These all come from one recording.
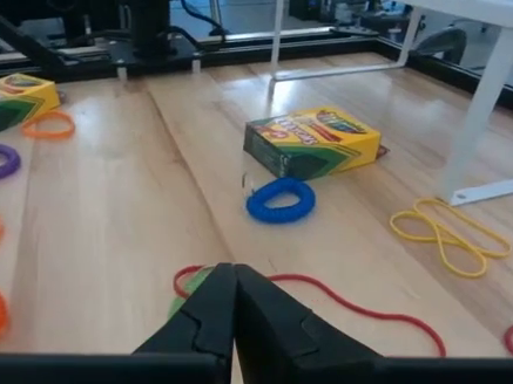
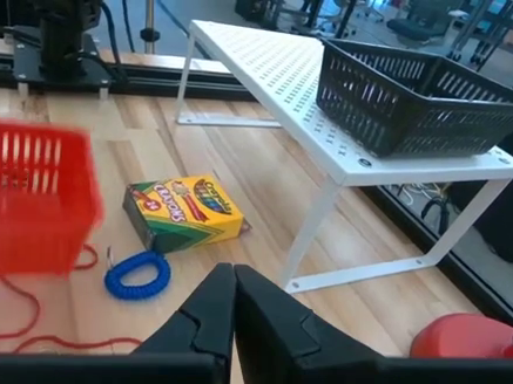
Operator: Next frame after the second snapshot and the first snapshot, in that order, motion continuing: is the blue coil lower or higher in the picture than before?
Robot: higher
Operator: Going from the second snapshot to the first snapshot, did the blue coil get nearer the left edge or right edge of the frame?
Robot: right edge
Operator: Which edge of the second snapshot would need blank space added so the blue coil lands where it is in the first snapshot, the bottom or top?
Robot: bottom
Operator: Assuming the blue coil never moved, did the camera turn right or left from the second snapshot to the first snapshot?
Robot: left
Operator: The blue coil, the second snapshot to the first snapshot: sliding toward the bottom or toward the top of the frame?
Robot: toward the top
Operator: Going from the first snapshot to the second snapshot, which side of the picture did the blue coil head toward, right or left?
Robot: left
